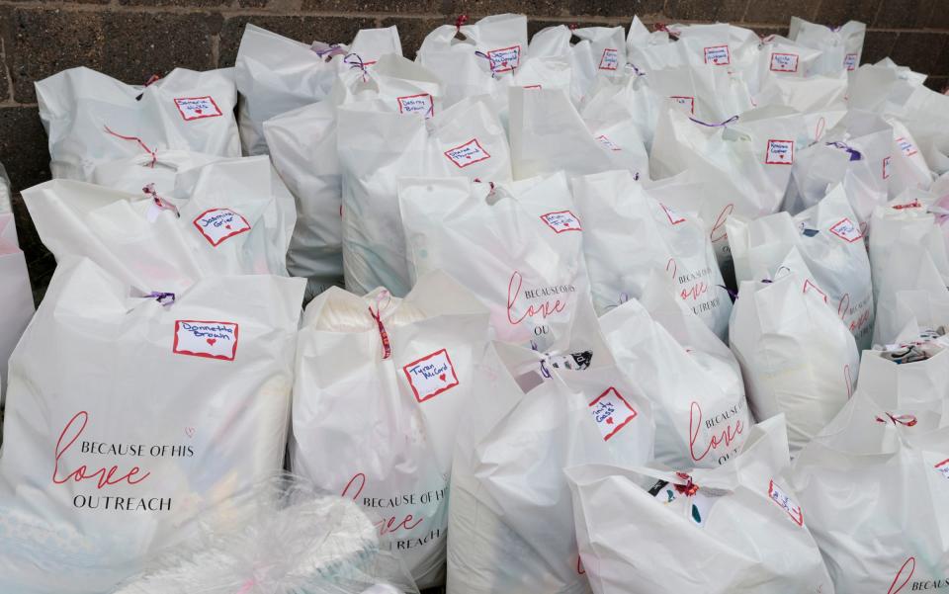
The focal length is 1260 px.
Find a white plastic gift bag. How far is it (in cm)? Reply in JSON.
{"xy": [388, 406], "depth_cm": 174.4}
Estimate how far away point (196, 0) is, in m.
2.36
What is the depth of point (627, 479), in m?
1.60
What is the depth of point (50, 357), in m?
1.63
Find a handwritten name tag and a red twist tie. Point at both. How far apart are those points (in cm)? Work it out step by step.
Handwritten name tag: at (206, 339), depth ≈ 166.6 cm
Red twist tie: at (380, 321), depth ≈ 180.7 cm
Difference in the image plane ≈ 22.1 cm
Depth difference = 180.7 − 166.6 = 14.1 cm
Distance = √(difference in the image plane² + depth difference²) = √(22.1² + 14.1²) = 26.2 cm
